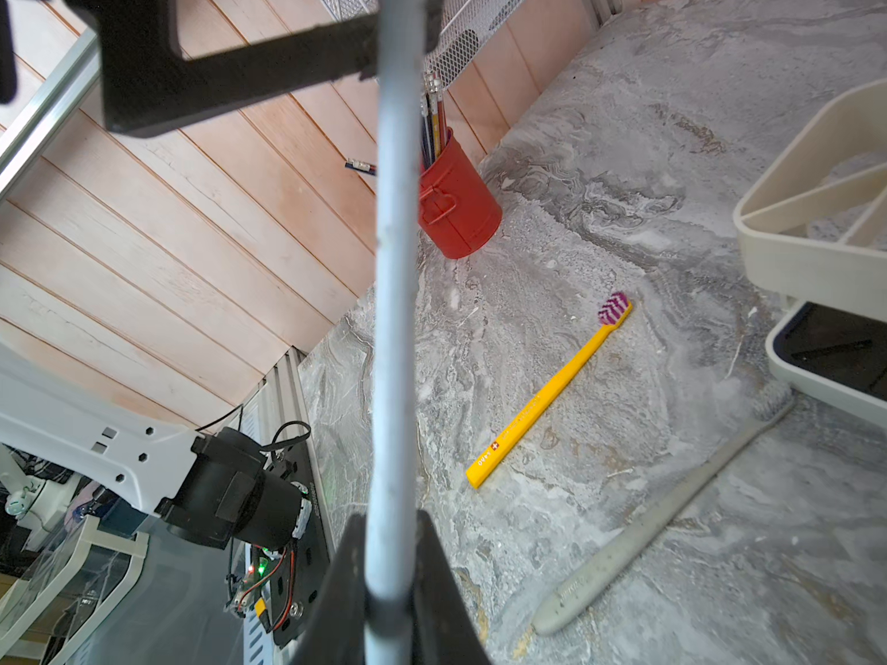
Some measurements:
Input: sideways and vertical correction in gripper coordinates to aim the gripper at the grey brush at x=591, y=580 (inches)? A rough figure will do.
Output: Right: 5in, down: 5in
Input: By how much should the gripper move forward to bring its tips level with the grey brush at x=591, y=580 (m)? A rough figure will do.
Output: 0.07m
